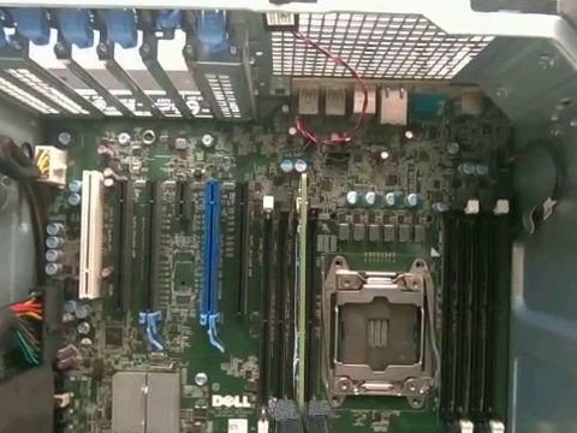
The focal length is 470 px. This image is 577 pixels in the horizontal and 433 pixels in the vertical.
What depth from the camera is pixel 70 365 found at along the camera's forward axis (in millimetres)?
315

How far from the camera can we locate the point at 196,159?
33.1 centimetres

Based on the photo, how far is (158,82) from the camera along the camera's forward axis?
258 millimetres

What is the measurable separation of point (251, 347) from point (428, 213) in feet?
0.503

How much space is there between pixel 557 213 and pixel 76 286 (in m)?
0.312

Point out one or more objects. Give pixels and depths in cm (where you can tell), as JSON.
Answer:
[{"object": "CPU socket", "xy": [379, 330], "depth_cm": 32.3}, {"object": "ram", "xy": [303, 282]}]

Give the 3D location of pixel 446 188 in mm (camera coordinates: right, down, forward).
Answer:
(110, -19, 332)

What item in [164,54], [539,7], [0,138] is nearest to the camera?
[539,7]

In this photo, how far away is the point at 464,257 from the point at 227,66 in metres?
0.206

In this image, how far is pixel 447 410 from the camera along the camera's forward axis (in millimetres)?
318

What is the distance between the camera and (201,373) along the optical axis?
32.1cm

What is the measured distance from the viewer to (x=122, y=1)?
0.182 m

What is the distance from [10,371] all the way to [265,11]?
9.64 inches

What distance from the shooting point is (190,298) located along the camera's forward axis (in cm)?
32.4

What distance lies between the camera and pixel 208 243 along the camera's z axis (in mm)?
319

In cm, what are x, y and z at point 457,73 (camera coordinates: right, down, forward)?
(10.1, -8.5, 28.9)

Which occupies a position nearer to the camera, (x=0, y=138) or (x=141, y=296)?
(x=0, y=138)

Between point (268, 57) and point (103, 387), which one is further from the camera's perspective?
point (103, 387)
